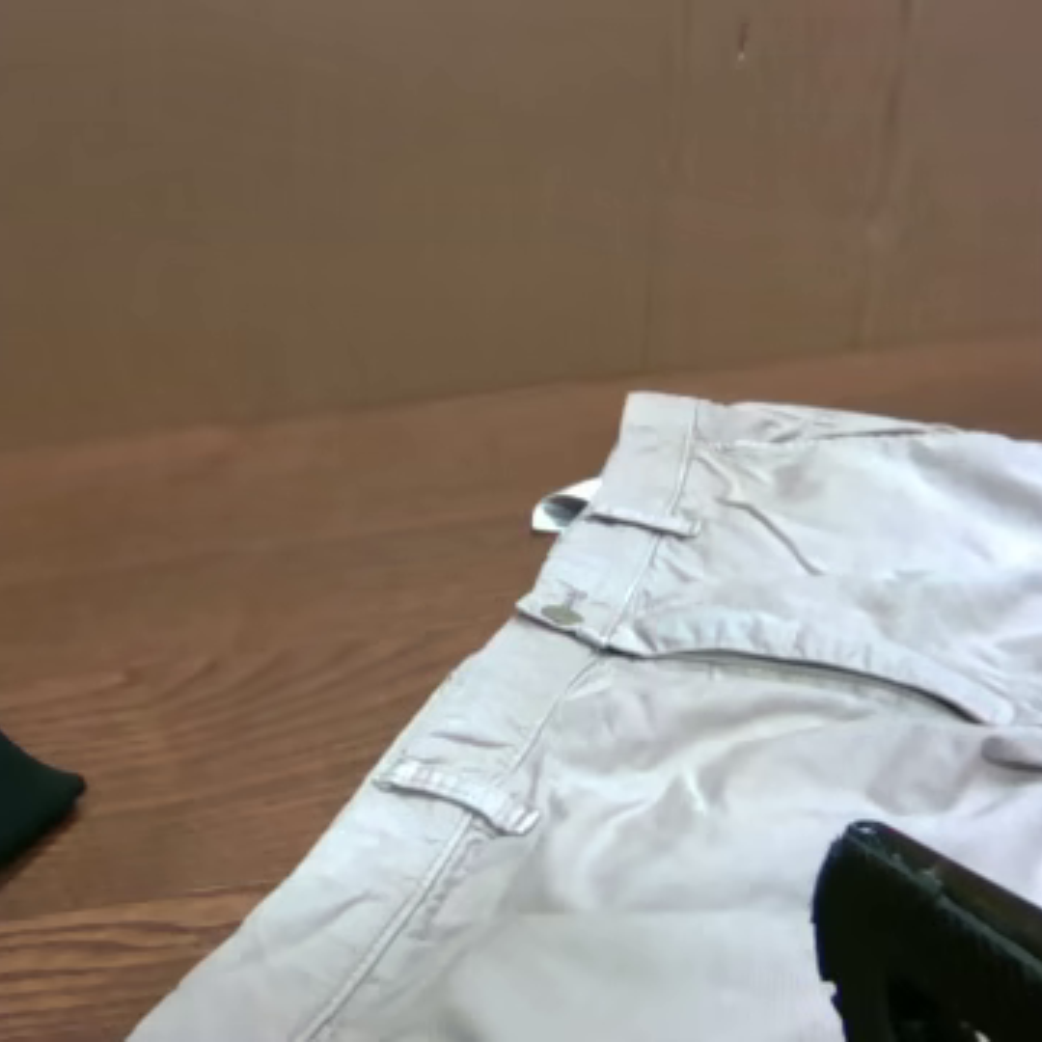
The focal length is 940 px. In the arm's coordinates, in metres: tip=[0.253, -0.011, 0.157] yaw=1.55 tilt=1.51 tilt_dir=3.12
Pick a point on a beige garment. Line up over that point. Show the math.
Beige garment: at (921, 626)
Going straight down, the gripper lands: below the picture
Gap right in the picture ≈ 0.190 m
Gap up in the picture ≈ 0.216 m
Picture right, in the arm's axes = (cos(yaw), sin(yaw)) = (cos(1.55), sin(1.55)) = (0.021, 1.000)
Picture up, in the arm's axes = (-sin(yaw), cos(yaw)) = (-1.000, 0.021)
Move = gap right × picture right + gap up × picture up = 0.190 × (0.021, 1.000) + 0.216 × (-1.000, 0.021) = (-0.212, 0.195) m
Target = tip + move = (0.253, -0.011) + (-0.212, 0.195) = (0.041, 0.184) m
Length of the move = √((-0.212)² + 0.195²) = 0.288 m
Lined up before the move (within 0.02 m)? 0.288 ≥ 0.02, so no
